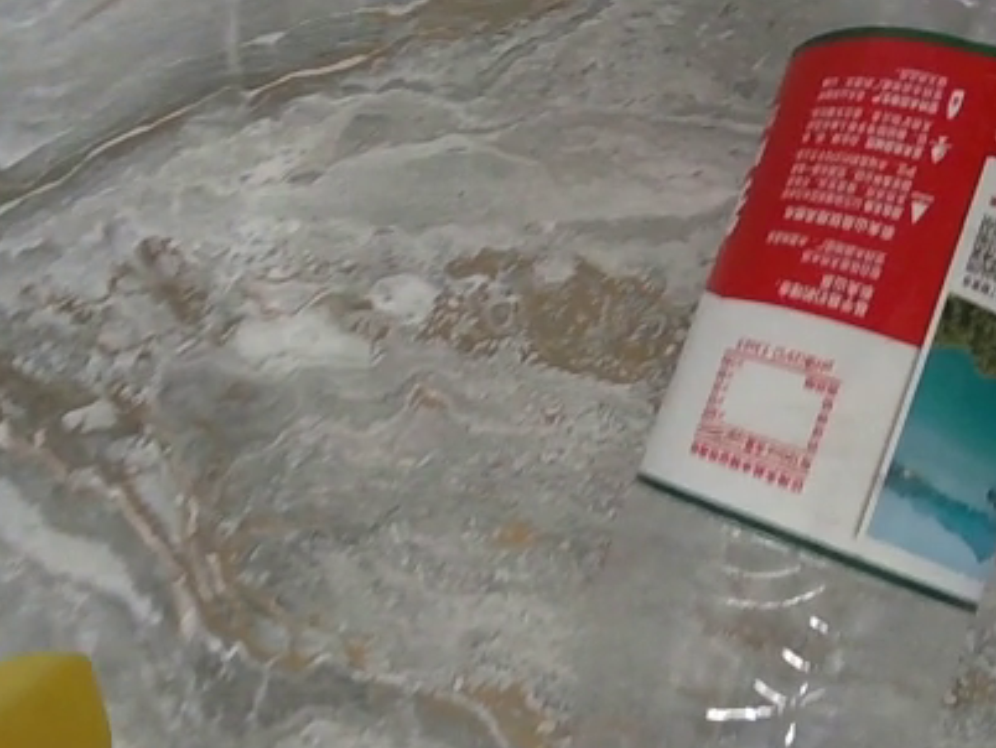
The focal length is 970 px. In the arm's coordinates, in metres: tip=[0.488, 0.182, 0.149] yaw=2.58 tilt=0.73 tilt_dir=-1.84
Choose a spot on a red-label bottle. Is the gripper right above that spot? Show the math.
Red-label bottle: pixel (890, 300)
Spot straight below the gripper: (693, 640)
Offset right in the picture ≈ 0.037 m
Offset up in the picture ≈ 0.053 m
Picture right, in the arm's axes = (cos(yaw), sin(yaw)) = (cos(2.58), sin(2.58)) = (-0.846, 0.533)
Picture up, in the arm's axes = (-sin(yaw), cos(yaw)) = (-0.533, -0.846)
Move = offset right × picture right + offset up × picture up = 0.037 × (-0.846, 0.533) + 0.053 × (-0.533, -0.846) = (-0.060, -0.025) m
New position = tip + move = (0.488, 0.182) + (-0.060, -0.025) = (0.428, 0.157) m
Distance to move = √((-0.060)² + (-0.025)²) = 0.065 m
Lined up (within 0.02 m)? 0.065 ≥ 0.02, so no
